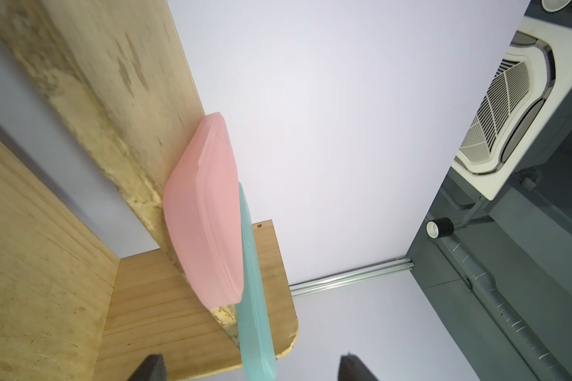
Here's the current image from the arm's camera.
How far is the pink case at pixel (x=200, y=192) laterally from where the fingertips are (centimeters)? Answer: About 2.7 cm left.
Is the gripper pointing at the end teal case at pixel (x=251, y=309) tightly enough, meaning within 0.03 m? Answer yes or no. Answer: No
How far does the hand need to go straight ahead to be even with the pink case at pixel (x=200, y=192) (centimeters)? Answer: The pink case at pixel (x=200, y=192) is 4.1 cm ahead.
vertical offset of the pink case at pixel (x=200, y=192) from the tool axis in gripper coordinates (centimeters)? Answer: In the gripper's own frame, the vertical correction needed to align with the pink case at pixel (x=200, y=192) is 4.9 cm up.
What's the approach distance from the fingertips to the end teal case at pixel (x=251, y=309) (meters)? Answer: Still 0.089 m.
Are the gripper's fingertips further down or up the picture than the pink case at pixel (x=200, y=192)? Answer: In the picture, the gripper's fingertips appear further down.
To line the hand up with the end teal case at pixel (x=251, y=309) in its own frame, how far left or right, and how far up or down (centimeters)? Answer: The in-plane displacement from the gripper axis to the end teal case at pixel (x=251, y=309) amounts to 0.8 cm left and 6.5 cm down.
